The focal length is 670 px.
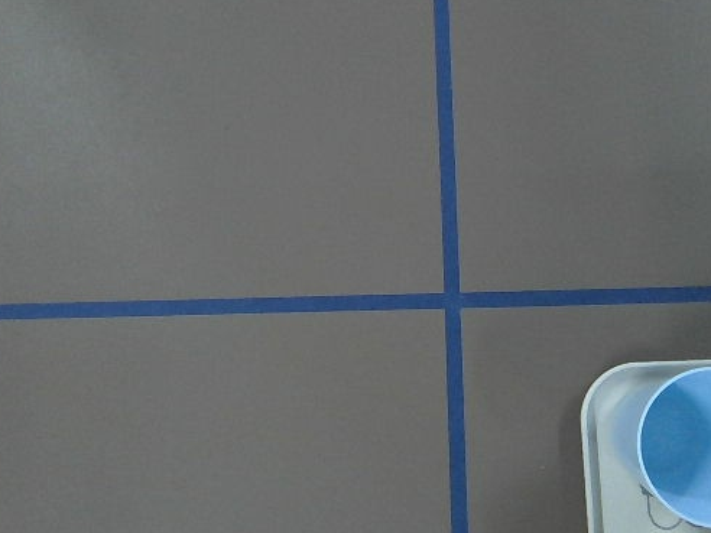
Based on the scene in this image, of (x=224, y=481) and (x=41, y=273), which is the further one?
(x=41, y=273)

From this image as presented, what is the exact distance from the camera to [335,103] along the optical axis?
44.5cm

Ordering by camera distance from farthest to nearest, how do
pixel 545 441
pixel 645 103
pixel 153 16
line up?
pixel 153 16, pixel 645 103, pixel 545 441

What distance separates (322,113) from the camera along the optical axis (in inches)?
17.49

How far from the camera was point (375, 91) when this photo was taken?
44.4 centimetres

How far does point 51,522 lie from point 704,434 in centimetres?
39.3

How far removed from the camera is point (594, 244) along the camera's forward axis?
0.416 metres

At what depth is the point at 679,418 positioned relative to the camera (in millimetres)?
390

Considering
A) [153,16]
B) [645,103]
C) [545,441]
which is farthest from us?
[153,16]

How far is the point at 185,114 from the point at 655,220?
31.1cm

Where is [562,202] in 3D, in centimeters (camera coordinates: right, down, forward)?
(13.2, -4.1, 42.2)

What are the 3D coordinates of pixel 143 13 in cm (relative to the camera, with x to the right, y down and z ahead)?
(-14.2, -17.0, 46.6)

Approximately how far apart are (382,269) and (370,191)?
5.1cm

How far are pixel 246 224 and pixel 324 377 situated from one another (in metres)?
0.110

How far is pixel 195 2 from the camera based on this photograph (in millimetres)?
464

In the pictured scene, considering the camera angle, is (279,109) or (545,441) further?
(279,109)

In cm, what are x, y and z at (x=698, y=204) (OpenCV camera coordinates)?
(21.8, -4.0, 41.5)

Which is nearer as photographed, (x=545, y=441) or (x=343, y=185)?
(x=545, y=441)

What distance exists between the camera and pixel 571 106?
0.433 m

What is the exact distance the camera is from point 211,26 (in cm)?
46.0

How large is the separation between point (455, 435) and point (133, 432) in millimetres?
197

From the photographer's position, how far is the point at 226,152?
0.445 m

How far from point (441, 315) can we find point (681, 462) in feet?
0.546
